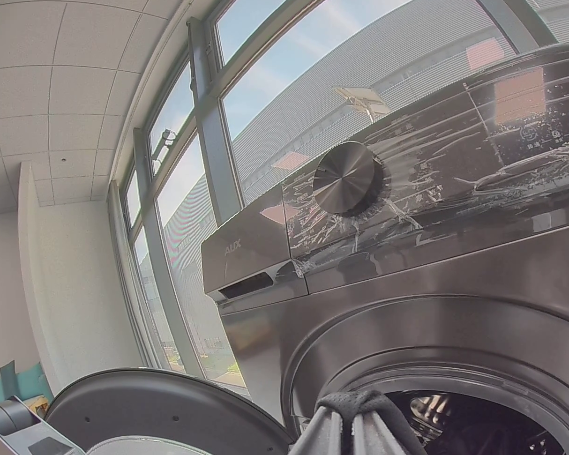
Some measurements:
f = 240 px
> Please determine whether the spot at (x=452, y=305) is closer to the camera than the spot at (x=356, y=322). (yes/no)
yes
> Which of the spot at (x=467, y=451) or the spot at (x=399, y=131) is the shorter distance from the camera?
the spot at (x=399, y=131)
> Compute the depth of the spot at (x=155, y=332) in camera coordinates.
around 325.3 cm
> Quick one: depth of the spot at (x=286, y=318)?
around 26.5 cm
> I want to know how far the spot at (x=406, y=331) is from the camera.
around 17.3 cm
> Find the real distance, not the image one, between the spot at (x=155, y=332) and the spot at (x=467, y=451).
around 392.8 cm
